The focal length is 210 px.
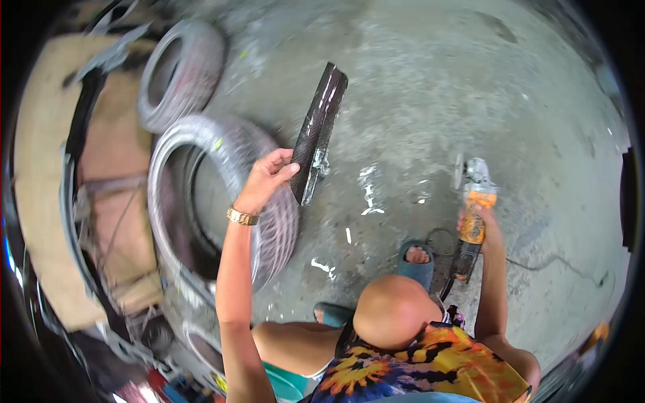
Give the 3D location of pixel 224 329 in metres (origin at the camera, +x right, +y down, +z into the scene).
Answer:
(-0.177, 0.238, 0.288)

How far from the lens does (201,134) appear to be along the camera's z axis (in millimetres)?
489

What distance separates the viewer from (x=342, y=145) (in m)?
0.614

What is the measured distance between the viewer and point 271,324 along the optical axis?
1.417ft

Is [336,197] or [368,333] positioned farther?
[336,197]

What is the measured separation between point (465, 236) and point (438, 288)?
1.124 ft

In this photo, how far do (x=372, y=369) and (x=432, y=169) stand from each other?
53.9 cm

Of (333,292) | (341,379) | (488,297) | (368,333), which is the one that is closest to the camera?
(341,379)

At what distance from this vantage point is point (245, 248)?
13.43 inches

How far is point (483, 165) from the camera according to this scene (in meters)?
0.313

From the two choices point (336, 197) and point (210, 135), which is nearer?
point (210, 135)

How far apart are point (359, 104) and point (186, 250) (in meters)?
0.974

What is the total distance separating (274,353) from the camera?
0.385m

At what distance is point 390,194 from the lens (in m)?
0.597

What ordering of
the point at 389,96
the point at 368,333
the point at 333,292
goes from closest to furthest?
the point at 368,333
the point at 389,96
the point at 333,292

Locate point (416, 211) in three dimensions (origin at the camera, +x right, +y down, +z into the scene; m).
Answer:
(0.289, 0.037, 0.582)

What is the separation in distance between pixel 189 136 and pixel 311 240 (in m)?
0.535

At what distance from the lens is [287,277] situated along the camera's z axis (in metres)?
0.769

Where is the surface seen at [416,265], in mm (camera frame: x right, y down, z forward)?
(283, 198, 547)

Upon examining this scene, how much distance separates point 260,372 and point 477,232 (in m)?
0.466

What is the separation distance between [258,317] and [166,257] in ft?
1.711

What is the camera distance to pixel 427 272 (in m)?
0.542

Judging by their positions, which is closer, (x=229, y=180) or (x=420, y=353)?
(x=420, y=353)
